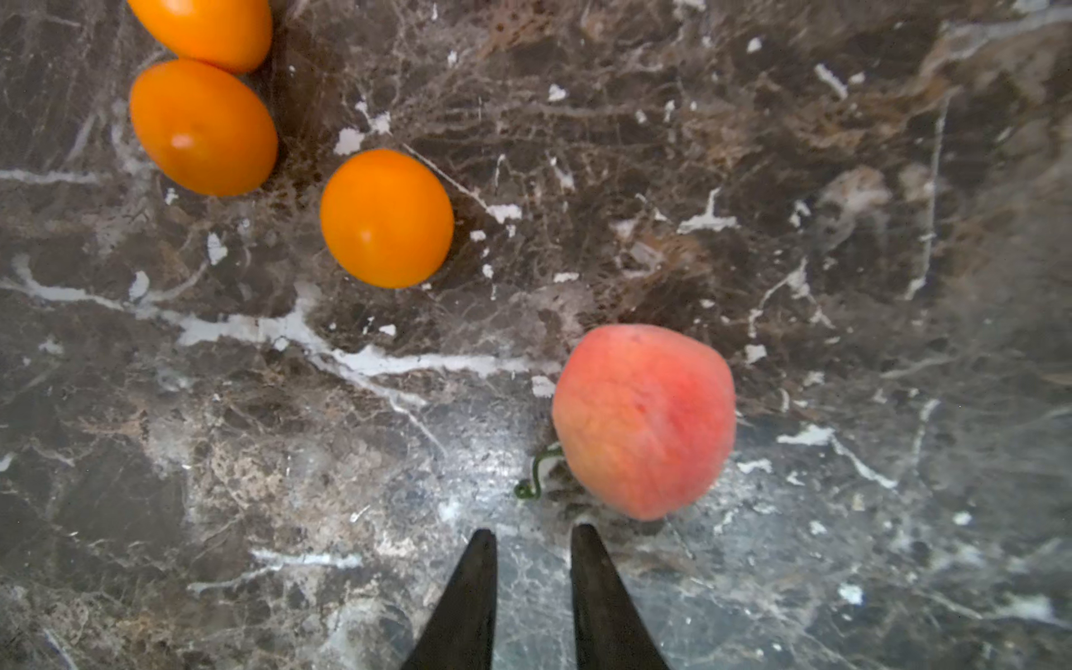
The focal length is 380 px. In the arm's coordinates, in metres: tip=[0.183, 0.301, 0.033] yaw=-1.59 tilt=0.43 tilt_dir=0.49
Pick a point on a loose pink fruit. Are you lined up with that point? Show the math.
Loose pink fruit: at (644, 420)
Going straight down, the gripper lands at: (553, 497)
Offset right in the picture ≈ 0.024 m
Offset up in the picture ≈ 0.037 m
Picture right, in the arm's axes = (cos(yaw), sin(yaw)) = (cos(-1.59), sin(-1.59)) = (-0.019, -1.000)
Picture up, in the arm's axes = (-sin(yaw), cos(yaw)) = (1.000, -0.019)
Move = offset right * picture right + offset up * picture up = 0.024 * (-0.019, -1.000) + 0.037 * (1.000, -0.019) = (0.037, -0.025) m
New position = tip + move = (0.183, 0.301) + (0.037, -0.025) = (0.220, 0.276) m
Length of the move = sqrt(0.037^2 + (-0.025)^2) = 0.045 m
Lined up (within 0.02 m)? 0.045 >= 0.02, so no
